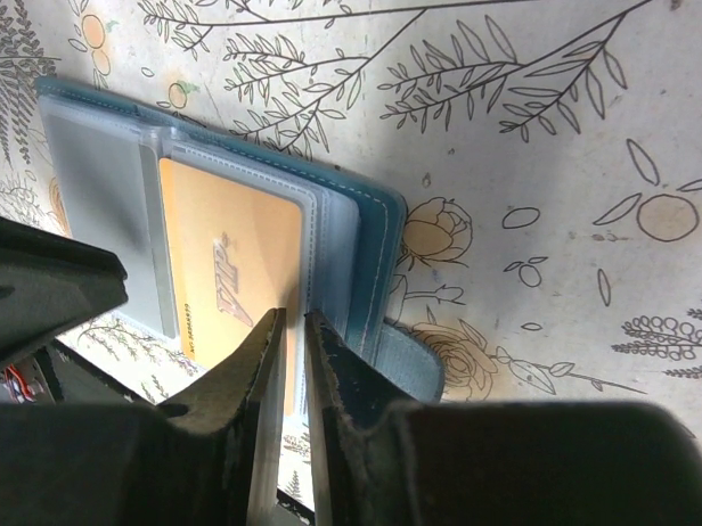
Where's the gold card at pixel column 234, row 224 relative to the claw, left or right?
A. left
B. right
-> A
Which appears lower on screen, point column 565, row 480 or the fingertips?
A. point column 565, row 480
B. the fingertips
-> A
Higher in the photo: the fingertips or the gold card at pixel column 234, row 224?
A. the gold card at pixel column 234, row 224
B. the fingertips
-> A
